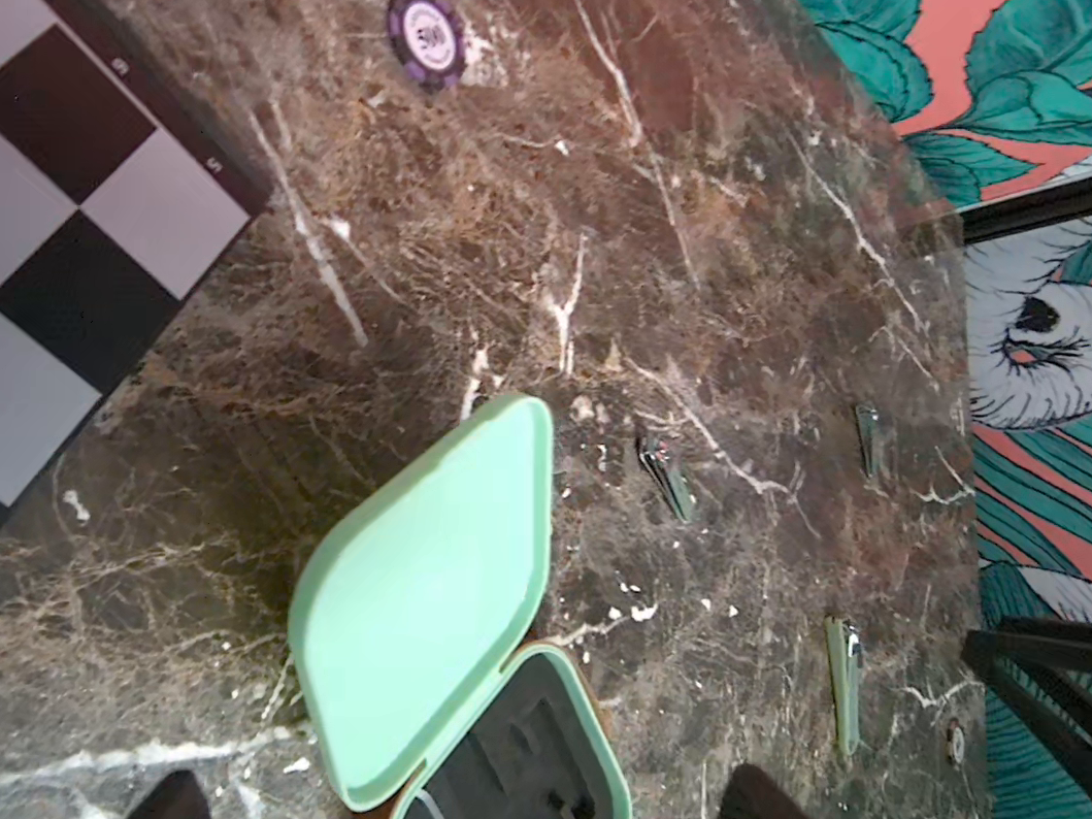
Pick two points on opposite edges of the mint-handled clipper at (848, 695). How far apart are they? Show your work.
Real size ≈ 8.6 cm
Endpoints: (841, 617), (854, 749)
Apparent size = √((854 − 841)² + (749 − 617)²) = 133 px
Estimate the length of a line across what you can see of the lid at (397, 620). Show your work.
Real size ≈ 10.9 cm
Endpoints: (313, 723), (552, 431)
Apparent size = √((552 − 313)² + (723 − 431)²) = 377 px
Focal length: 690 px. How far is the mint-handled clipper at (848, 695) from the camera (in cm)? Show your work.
Distance from the camera = focal length × real size / apparent size = 690 × 8.6 / 133 = 44.6 cm
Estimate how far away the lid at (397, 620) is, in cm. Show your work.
Distance from the camera = focal length × real size / apparent size = 690 × 10.9 / 377 = 19.9 cm
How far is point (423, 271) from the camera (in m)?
0.280
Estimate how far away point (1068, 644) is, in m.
0.291
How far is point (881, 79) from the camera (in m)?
0.662
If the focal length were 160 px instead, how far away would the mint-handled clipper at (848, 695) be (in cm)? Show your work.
Distance from the camera = focal length × real size / apparent size = 160 × 8.6 / 133 = 10.3 cm
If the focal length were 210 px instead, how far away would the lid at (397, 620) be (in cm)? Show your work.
Distance from the camera = focal length × real size / apparent size = 210 × 10.9 / 377 = 6.1 cm
